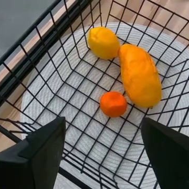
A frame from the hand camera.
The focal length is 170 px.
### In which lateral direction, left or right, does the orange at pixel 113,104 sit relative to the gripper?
Pretty sure it's right.

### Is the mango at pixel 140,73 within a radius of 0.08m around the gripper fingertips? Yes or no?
No

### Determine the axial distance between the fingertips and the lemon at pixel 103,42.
0.216m more.

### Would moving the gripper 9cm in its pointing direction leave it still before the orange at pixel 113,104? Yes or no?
Yes

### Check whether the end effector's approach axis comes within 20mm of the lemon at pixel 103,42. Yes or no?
No

